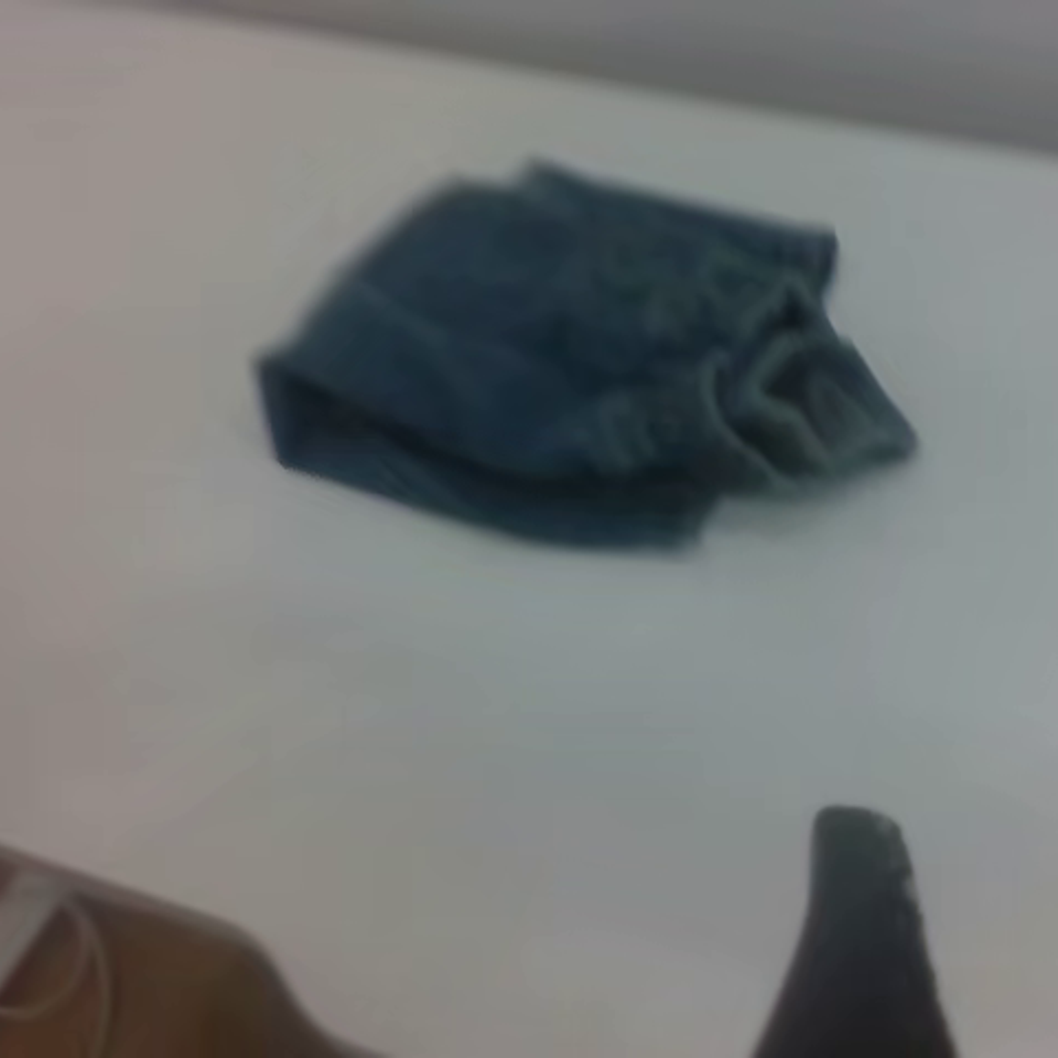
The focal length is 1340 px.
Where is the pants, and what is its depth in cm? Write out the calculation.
Location: (541, 364)
Endpoints: (322, 300), (916, 441)
Size in the image = sqrt((916 - 322)^2 + (441 - 300)^2) = 611 px
Physical size: about 30.7 cm
Distance from the camera = focal length * physical size / size in the image = 1340 * 30.7 / 611 = 67.3 cm
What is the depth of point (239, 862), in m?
0.514
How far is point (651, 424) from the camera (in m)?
0.581
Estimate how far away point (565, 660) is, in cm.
57.1
